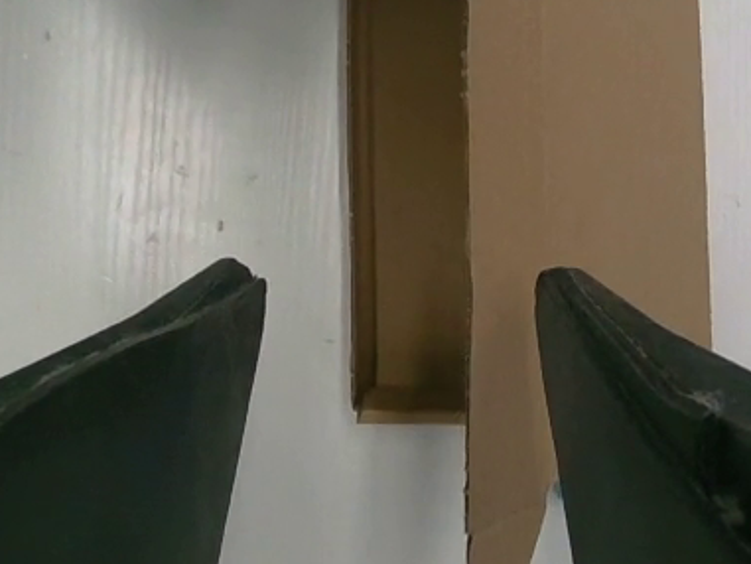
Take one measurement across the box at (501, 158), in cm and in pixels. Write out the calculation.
Real size ≈ 13.7 cm
Opposite edges: (349, 162), (703, 155)
Size in the image = sqrt((703 - 349)^2 + (162 - 155)^2) = 354 px
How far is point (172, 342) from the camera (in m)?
0.10
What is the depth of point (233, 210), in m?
0.31
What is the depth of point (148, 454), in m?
0.09
